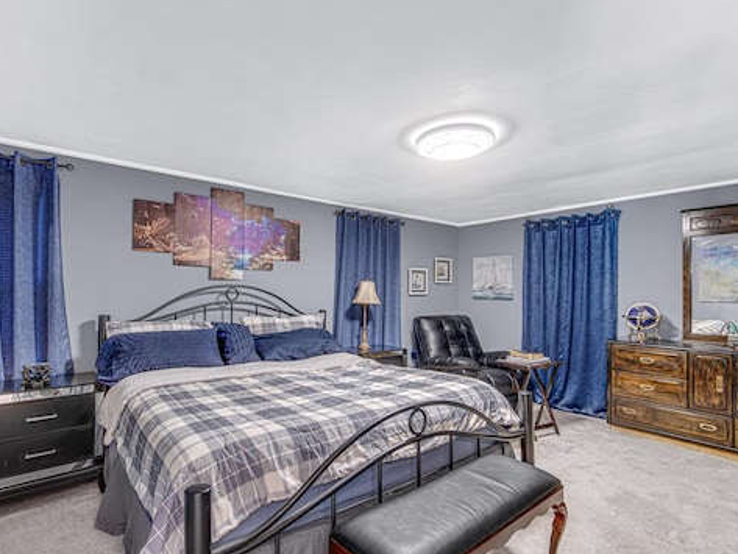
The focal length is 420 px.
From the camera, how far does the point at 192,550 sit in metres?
1.15

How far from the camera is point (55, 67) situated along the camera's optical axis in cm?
192

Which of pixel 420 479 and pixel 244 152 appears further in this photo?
pixel 244 152

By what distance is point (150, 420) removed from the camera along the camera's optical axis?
6.13 feet

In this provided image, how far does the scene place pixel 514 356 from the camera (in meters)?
4.38

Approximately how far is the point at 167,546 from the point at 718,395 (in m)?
4.26

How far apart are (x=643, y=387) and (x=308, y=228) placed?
3613 mm

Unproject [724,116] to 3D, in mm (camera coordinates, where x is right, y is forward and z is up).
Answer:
(2026, 2563, 915)

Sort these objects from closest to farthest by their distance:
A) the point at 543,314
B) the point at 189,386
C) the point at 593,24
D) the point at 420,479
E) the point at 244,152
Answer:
1. the point at 593,24
2. the point at 420,479
3. the point at 189,386
4. the point at 244,152
5. the point at 543,314

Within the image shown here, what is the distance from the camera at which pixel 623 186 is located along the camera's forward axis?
164 inches

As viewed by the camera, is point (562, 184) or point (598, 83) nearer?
point (598, 83)

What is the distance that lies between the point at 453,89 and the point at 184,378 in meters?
2.26

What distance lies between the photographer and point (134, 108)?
2355 mm

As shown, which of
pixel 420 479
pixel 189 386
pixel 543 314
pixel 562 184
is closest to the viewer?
pixel 420 479

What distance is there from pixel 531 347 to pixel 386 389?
3374mm

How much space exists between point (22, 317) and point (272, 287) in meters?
2.03

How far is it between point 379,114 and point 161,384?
2027mm

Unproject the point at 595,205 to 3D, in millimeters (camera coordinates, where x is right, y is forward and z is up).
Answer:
(2501, 4868, 791)

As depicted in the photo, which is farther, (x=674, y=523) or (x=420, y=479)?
(x=674, y=523)

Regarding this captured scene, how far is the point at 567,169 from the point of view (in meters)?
3.59

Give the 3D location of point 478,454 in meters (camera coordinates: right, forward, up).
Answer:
(0.63, 2.45, -1.04)

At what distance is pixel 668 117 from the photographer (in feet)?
8.44

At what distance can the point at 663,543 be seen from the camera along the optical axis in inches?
89.7
